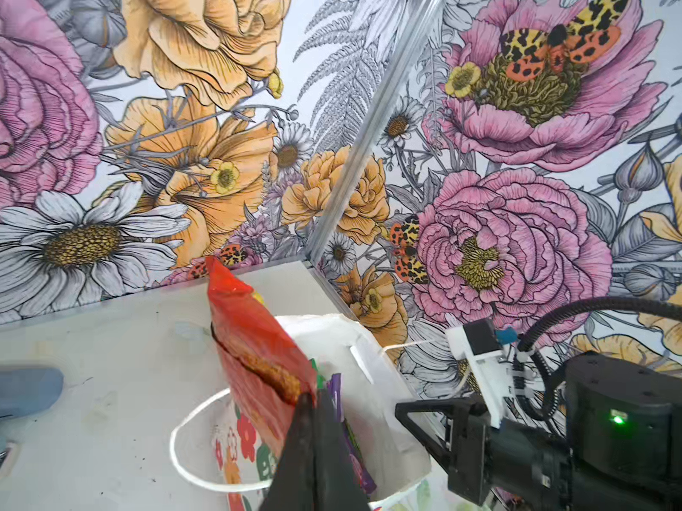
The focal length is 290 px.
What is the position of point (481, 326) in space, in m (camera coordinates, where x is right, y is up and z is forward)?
(0.143, -0.068, 0.314)

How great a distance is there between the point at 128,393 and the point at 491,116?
0.772 metres

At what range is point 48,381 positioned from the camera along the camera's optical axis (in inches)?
14.84

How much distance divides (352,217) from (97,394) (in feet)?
2.111

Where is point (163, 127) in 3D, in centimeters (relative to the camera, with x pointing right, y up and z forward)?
(-27.3, 18.4, 40.9)

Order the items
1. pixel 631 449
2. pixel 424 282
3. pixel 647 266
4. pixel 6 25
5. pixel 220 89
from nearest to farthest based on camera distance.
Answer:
1. pixel 631 449
2. pixel 6 25
3. pixel 220 89
4. pixel 647 266
5. pixel 424 282

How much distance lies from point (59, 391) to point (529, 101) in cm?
85.2

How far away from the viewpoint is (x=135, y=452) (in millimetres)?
392

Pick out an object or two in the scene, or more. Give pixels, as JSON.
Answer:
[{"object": "red-yellow snack packet", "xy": [258, 349]}]

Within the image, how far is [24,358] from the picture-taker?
403mm

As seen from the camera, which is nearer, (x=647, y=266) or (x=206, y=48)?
(x=206, y=48)

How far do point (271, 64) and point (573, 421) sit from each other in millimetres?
554

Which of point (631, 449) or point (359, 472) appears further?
point (359, 472)

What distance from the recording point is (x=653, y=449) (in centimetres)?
20.9

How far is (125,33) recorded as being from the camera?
31.9cm

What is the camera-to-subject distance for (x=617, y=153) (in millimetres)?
463

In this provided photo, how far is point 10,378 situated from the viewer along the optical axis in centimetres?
35.7

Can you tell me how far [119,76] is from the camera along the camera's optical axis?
338mm
